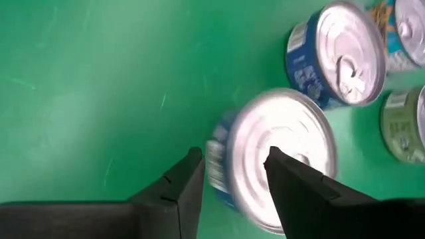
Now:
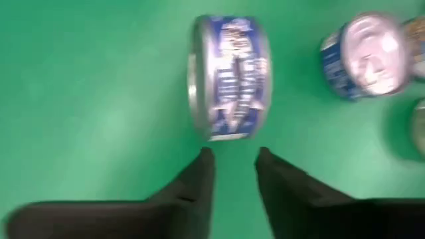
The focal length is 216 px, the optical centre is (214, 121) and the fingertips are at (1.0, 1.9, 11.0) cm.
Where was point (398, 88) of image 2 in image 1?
[373, 95]
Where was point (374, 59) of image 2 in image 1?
[348, 61]
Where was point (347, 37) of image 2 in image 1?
[317, 34]
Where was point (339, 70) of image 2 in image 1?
[311, 79]
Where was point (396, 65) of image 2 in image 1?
[371, 67]
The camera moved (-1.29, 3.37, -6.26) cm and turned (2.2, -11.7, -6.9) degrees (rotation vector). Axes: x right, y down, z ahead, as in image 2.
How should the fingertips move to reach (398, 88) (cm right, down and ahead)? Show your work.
Match in image 1: (373, 95)
Lens distortion: small
Corrected for the turn = (373, 95) rotated by (-2.2, 11.7, 6.9) degrees = (456, 125)
Disparity in x = 456 − 398 = 58 px
Pixels from centre = 456 − 214 = 242 px
Depth = (focal length × move right − pixels from centre × move ahead) / disparity = (216 × (-1.29) − 242 × (-6.26)) / 58 = (-278.64 − (-1514.92)) / 58 = 1236.28 / 58 = 21.3 cm
Right of the camera ≈ 18.4 cm
Down from the camera ≈ -3.3 cm
Offset = (right, down, depth) − fingertips = (18.4, -3.3, 21.3) − (1.0, 1.9, 11.0) = (17.4, -5.2, 10.3) cm
Between the fingers? no
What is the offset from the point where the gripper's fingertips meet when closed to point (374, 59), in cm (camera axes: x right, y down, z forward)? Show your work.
Match in image 1: (348, 61)
Lens distortion: small
Corrected for the turn = (348, 61) rotated by (-2.2, 11.7, 6.9) degrees = (425, 82)
Disparity in x = 425 − 374 = 51 px
Pixels from centre = 425 − 214 = 211 px
Depth = (focal length × move right − pixels from centre × move ahead) / disparity = (216 × (-1.29) − 211 × (-6.26)) / 51 = (-278.64 − (-1320.86)) / 51 = 1042.22 / 51 = 20.4 cm
Right of the camera ≈ 15.4 cm
Down from the camera ≈ -6.0 cm
Offset = (right, down, depth) − fingertips = (15.4, -6.0, 20.4) − (1.0, 1.9, 11.0) = (14.4, -7.9, 9.4) cm
Between the fingers? no
